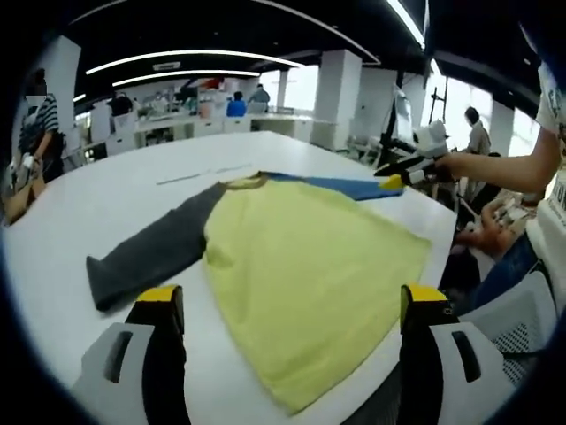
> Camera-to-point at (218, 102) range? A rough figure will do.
2.1 m
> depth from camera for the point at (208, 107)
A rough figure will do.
2.0 m
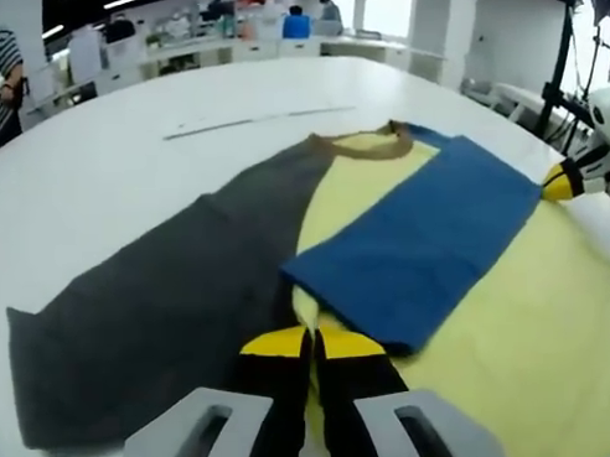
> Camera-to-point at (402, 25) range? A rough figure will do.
3.5 m
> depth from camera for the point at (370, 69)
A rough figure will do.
0.7 m
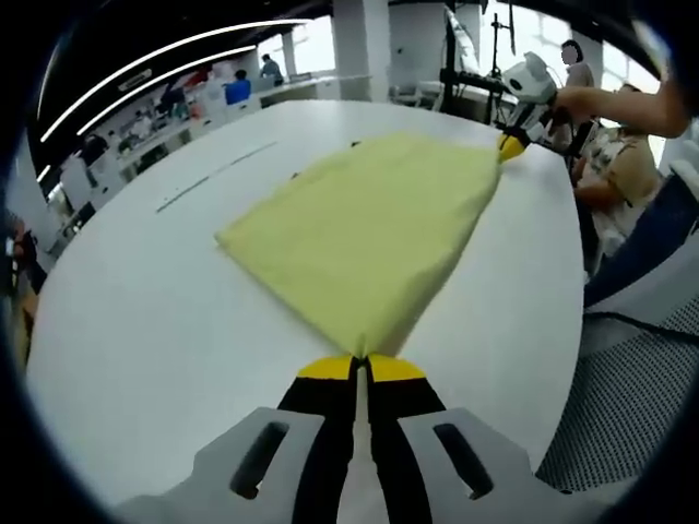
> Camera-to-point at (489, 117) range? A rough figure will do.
1.3 m
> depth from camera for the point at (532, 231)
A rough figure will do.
0.2 m
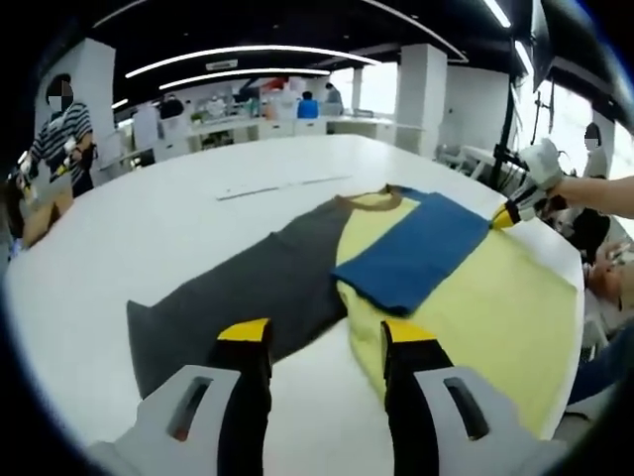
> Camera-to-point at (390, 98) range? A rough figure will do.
4.1 m
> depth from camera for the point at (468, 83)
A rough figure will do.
2.7 m
